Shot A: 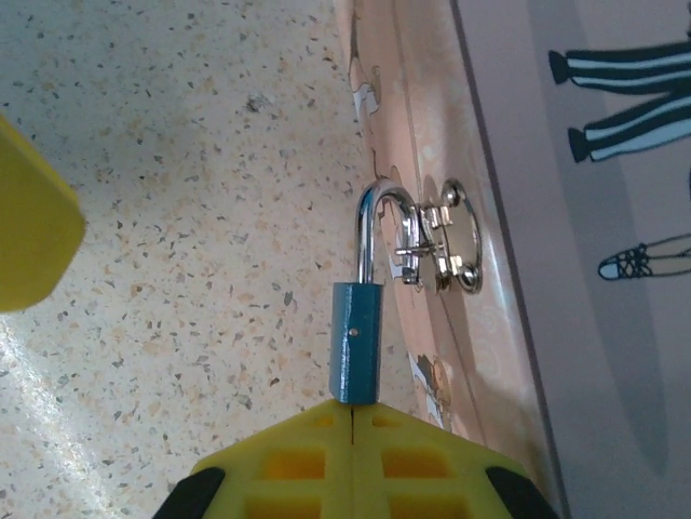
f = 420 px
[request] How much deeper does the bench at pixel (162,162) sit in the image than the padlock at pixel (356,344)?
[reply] 6.4cm
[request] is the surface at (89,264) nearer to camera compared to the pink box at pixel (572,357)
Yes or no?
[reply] no
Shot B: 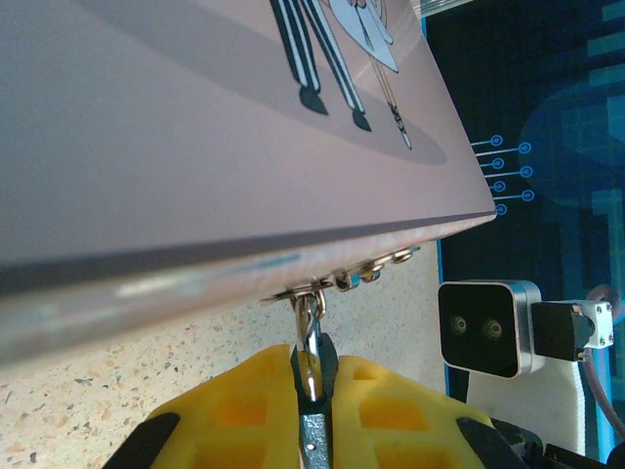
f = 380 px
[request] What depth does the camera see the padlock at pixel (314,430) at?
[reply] 7.3cm
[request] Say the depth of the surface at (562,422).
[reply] 15.9cm
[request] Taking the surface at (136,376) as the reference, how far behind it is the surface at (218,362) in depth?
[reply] 4.0cm
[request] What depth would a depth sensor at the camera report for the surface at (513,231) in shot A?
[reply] 7.1cm
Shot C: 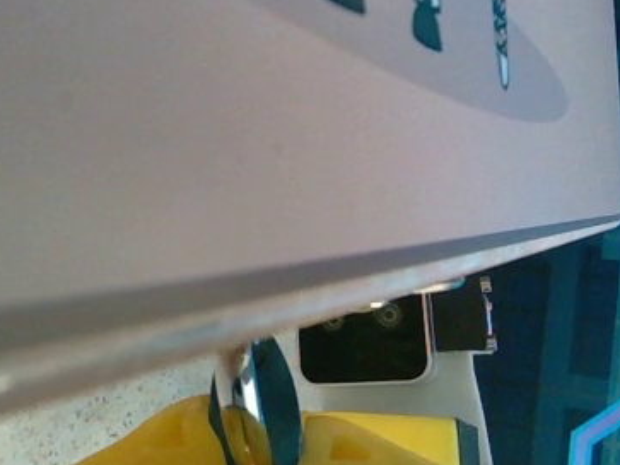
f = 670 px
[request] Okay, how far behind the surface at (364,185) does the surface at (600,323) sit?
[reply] 53.0cm
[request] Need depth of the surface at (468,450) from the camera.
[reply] 14.7cm
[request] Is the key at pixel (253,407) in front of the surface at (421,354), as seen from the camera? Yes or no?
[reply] yes
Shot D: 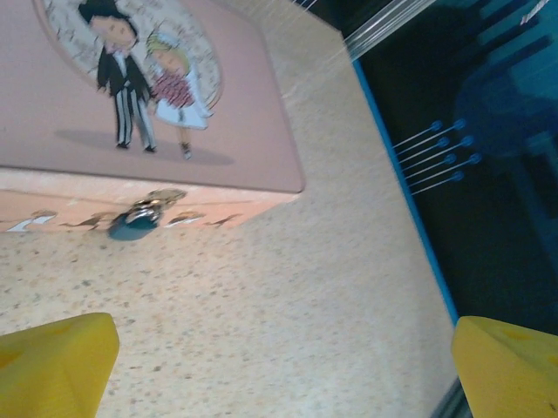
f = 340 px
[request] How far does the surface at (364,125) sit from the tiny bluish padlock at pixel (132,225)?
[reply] 52.9cm
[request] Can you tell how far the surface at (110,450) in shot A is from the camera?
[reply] 13.9cm
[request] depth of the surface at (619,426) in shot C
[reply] 61.3cm
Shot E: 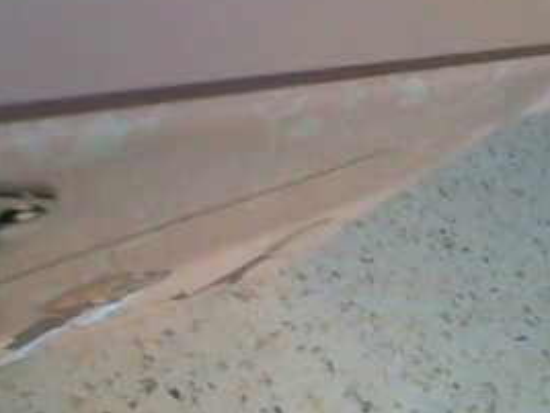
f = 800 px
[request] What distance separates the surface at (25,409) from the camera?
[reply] 13.0cm
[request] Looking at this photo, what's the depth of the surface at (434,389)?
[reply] 19.6cm
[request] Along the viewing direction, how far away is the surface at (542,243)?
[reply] 25.7cm
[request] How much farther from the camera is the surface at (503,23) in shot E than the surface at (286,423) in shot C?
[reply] 2.2cm
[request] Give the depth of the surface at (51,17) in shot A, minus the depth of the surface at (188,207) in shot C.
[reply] 8.7cm
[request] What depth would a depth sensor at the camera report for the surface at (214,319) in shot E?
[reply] 16.5cm
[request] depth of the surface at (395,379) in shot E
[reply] 18.9cm
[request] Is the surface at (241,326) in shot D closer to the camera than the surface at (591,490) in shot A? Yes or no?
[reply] no
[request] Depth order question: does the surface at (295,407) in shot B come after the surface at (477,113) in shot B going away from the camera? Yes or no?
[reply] no
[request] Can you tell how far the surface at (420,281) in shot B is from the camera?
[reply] 51.2cm
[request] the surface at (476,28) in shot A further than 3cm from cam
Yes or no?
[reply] yes
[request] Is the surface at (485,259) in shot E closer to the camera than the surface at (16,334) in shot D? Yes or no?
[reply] no
